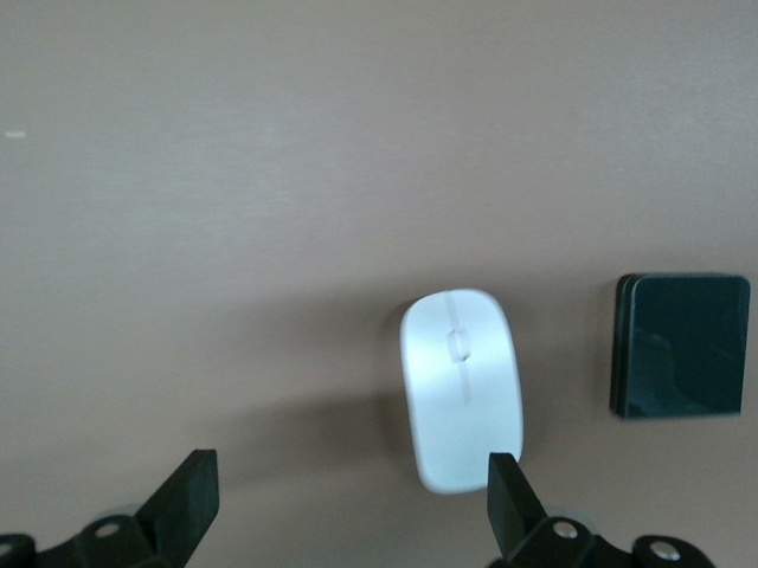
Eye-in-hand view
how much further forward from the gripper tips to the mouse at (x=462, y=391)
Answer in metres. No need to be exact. 0.06
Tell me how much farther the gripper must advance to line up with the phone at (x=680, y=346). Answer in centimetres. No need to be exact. 9
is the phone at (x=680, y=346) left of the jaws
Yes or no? No
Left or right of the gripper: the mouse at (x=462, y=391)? right
